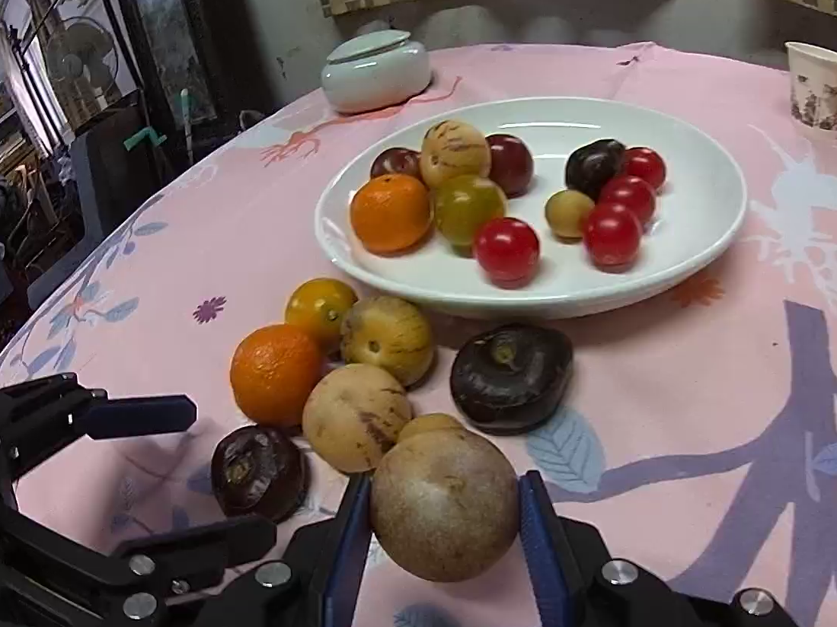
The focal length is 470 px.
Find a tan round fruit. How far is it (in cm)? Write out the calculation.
Pixel: (355, 414)
Endpoints: (320, 456), (389, 374)
Size in the image = √((389 − 320)² + (456 − 374)²) = 107 px
Actual size ≈ 4.0 cm
Depth = focal length × actual size / size in the image = 470 × 4.0 / 107 = 17.6 cm
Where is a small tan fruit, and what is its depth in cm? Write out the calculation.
Pixel: (384, 332)
Endpoints: (344, 318), (433, 355)
Size in the image = √((433 − 344)² + (355 − 318)²) = 96 px
Actual size ≈ 4.1 cm
Depth = focal length × actual size / size in the image = 470 × 4.1 / 96 = 20.1 cm
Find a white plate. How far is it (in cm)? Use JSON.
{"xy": [702, 201], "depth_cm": 23.3}
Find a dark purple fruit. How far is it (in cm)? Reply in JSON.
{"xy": [257, 469], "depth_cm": 16.7}
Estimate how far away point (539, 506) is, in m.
0.10
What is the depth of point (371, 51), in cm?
44.9
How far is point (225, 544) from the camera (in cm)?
12.5
